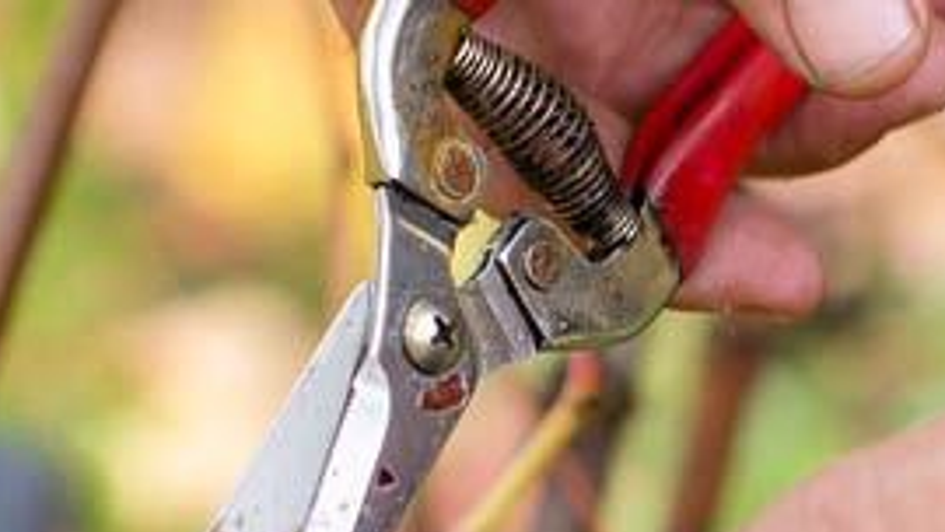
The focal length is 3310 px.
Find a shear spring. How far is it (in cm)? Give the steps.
Pixel: (544, 141)
Edges: (463, 40), (628, 239)
Apparent size = sqrt((628 - 463)**2 + (239 - 40)**2) = 259 px
True size ~ 3.0 cm
Distance = focal length * true size / apparent size = 3310 * 3.0 / 259 = 38.3 cm
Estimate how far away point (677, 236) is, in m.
0.41
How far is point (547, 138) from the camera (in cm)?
38.2
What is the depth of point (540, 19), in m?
0.43
